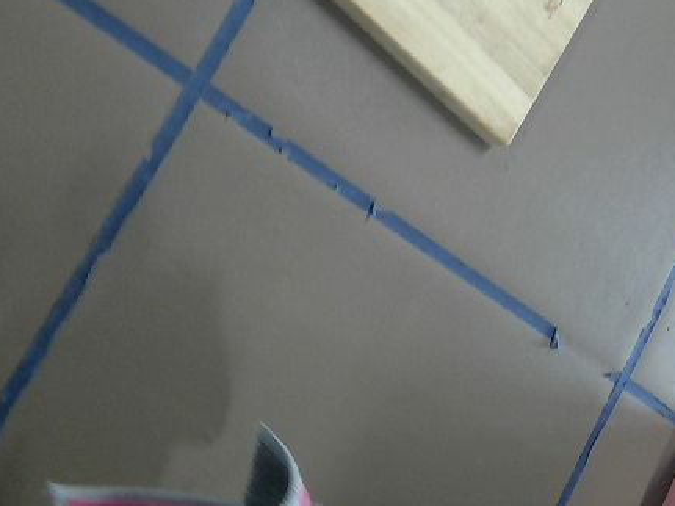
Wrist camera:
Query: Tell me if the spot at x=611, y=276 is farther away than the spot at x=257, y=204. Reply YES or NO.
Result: YES
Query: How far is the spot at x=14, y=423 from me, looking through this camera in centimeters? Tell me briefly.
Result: Looks like 37.6 cm.
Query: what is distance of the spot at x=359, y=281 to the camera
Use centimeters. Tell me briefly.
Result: Close to 45.2 cm.
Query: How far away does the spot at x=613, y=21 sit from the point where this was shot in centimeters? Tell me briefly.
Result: Looks like 51.3 cm.
